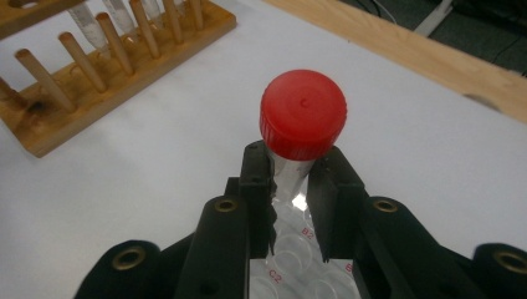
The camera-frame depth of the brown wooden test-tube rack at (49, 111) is 0.232 metres.
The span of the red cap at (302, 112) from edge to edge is 0.016 metres.
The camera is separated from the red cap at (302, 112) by 0.052 metres.
